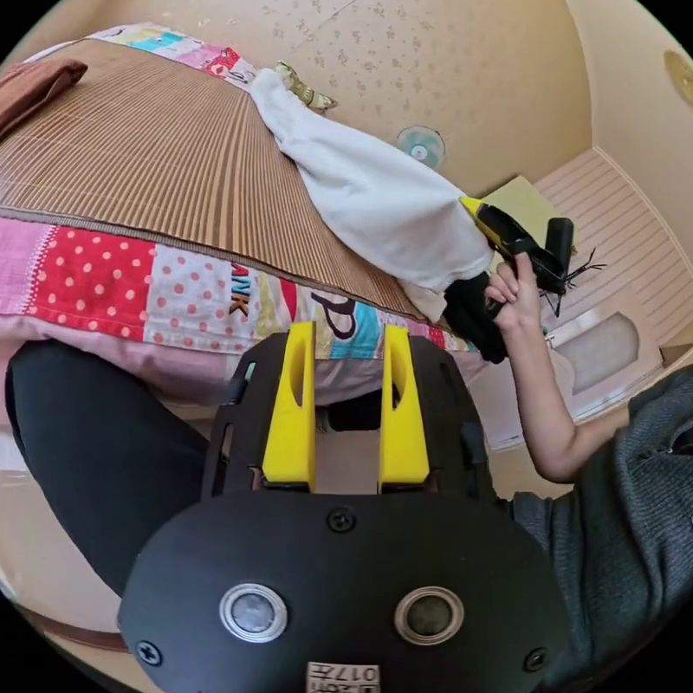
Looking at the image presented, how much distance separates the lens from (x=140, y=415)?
15.7 centimetres

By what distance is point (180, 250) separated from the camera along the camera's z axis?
20.9 cm

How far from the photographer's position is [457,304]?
0.804 metres

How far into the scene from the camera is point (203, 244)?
229mm

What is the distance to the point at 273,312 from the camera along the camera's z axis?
27.7 centimetres

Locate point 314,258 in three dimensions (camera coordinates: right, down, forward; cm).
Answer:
(-5.2, -13.9, 37.3)

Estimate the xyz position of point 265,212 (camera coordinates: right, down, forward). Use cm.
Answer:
(-12.7, -20.5, 33.4)

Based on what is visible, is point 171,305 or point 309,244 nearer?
point 171,305

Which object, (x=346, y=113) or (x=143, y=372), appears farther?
(x=346, y=113)

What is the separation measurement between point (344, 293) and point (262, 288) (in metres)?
0.162

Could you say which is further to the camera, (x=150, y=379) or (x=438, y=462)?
(x=150, y=379)

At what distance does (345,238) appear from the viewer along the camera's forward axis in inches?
17.41

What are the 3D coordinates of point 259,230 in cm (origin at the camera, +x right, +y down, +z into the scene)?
(-12.2, -15.9, 30.6)

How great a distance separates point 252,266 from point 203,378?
142 millimetres

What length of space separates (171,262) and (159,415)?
0.146 meters

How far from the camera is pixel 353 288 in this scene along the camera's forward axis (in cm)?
42.4

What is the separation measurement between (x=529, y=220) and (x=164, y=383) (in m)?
2.686

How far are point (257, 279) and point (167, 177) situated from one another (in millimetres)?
197

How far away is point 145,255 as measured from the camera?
0.179 meters

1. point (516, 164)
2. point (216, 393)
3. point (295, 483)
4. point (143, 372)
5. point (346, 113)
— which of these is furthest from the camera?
point (516, 164)

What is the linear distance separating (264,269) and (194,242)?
0.306ft

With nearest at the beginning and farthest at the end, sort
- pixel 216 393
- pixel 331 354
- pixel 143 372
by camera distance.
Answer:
pixel 143 372
pixel 216 393
pixel 331 354

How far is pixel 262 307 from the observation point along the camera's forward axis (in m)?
0.269
